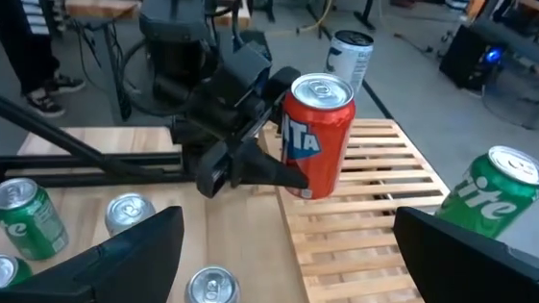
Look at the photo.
If the slats is the target, which direction of camera turn would worsen the aim, right or left?
Left.
If the photo were rotated a quarter turn counterclockwise, would the slats end up nearer the top or bottom?
Top.
